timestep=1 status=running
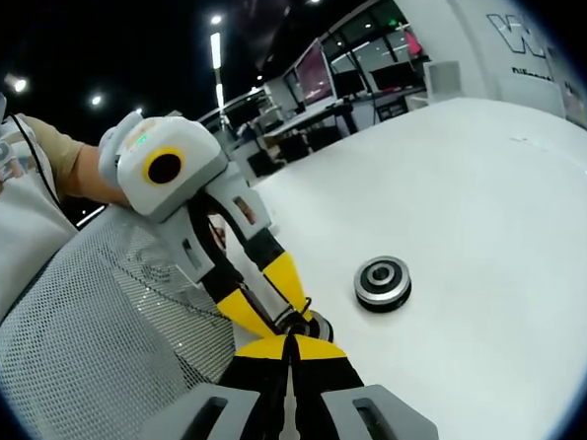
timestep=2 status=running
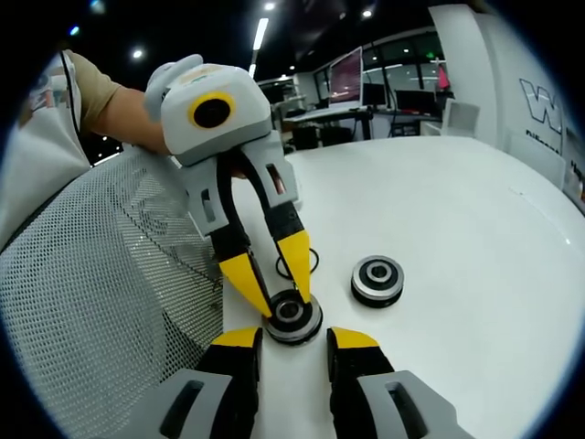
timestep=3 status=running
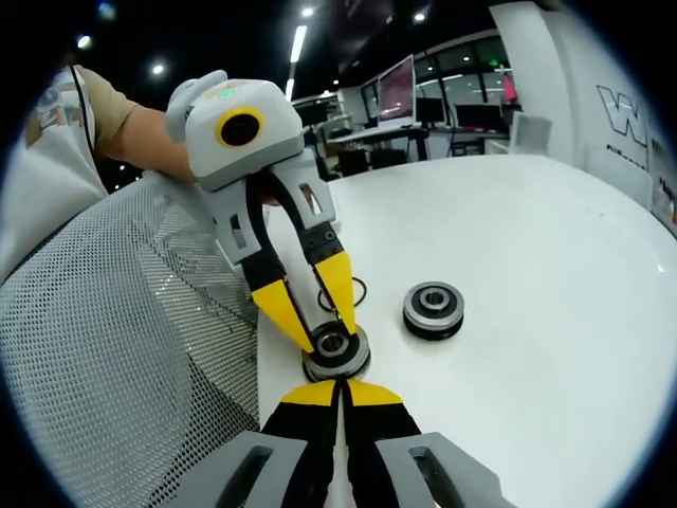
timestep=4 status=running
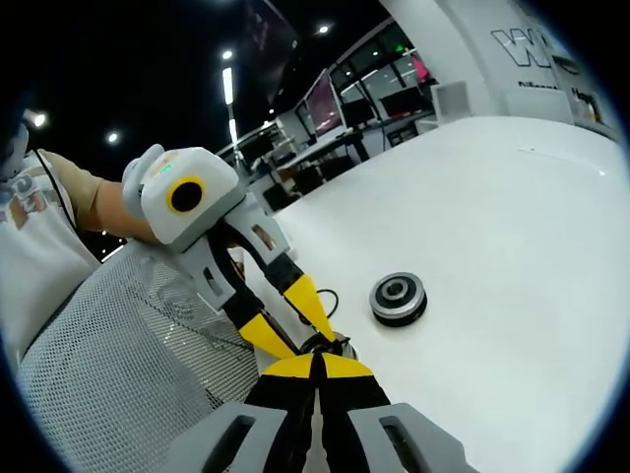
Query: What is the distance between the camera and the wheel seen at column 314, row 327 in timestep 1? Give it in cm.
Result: 12.6
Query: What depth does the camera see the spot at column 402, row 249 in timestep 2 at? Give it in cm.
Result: 17.4
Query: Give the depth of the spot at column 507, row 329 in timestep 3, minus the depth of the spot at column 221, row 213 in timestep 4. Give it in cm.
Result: -3.4
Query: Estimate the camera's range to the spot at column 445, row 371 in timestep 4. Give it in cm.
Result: 9.2
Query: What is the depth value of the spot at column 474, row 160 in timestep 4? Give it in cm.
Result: 28.6
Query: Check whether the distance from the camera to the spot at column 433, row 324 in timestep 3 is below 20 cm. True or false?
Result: true
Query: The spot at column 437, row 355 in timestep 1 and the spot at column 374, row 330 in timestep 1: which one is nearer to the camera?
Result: spot at column 437, row 355 in timestep 1
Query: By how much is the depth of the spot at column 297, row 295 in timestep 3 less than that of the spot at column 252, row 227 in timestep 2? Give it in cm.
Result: 5.3
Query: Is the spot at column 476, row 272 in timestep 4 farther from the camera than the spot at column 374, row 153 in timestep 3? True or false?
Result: false
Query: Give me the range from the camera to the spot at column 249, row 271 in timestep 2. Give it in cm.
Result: 11.9
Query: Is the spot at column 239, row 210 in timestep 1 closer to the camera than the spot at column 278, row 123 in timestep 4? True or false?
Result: true
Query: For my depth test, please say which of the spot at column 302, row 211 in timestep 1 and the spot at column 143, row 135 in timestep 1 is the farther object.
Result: spot at column 302, row 211 in timestep 1
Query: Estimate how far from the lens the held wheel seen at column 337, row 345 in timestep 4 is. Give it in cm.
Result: 12.9
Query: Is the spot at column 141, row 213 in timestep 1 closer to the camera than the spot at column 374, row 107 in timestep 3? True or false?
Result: true
